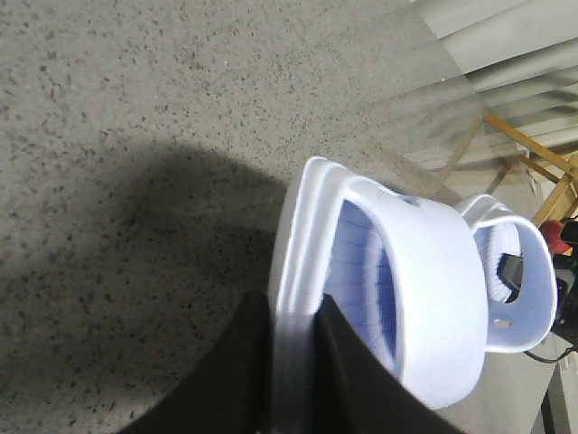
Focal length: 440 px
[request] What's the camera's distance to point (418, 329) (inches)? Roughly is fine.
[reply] 5 in
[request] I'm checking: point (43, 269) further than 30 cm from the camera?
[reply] no
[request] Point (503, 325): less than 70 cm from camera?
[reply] yes
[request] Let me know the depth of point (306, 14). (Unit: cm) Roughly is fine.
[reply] 33 cm
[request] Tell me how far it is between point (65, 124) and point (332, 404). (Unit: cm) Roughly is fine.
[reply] 13 cm
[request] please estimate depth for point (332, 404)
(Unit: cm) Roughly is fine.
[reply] 8 cm
